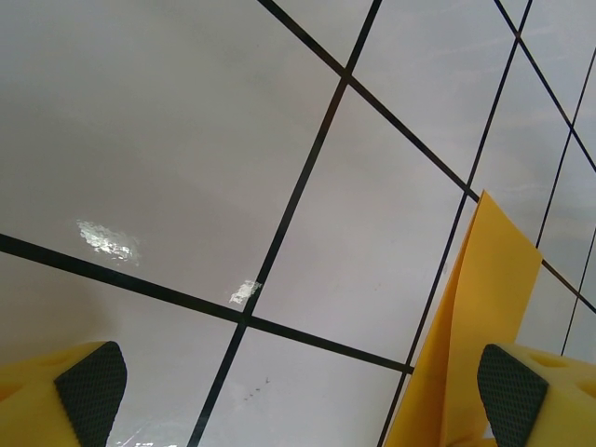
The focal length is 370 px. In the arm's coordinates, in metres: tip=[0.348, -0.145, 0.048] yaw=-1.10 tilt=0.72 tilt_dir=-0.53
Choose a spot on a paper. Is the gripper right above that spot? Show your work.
Paper: pixel (484, 317)
Going straight down, the gripper lands at: (231, 316)
Gap right in the image ~ 0.167 m
Gap up in the image ~ -0.034 m
Image right, in the arm's axes = (cos(yaw), sin(yaw)) = (cos(-1.10), sin(-1.10)) = (0.454, -0.891)
Image up, in the arm's axes = (-sin(yaw), cos(yaw)) = (0.891, 0.454)
Move = gap right * image right + gap up * image up = 0.167 * (0.454, -0.891) + (-0.034) * (0.891, 0.454) = (0.046, -0.164) m
Goal = tip + move = (0.348, -0.145) + (0.046, -0.164) = (0.394, -0.309) m
Distance to move = sqrt(0.046**2 + (-0.164)**2) = 0.170 m
Lined up (within 0.02 m)? 0.170 >= 0.02, so no
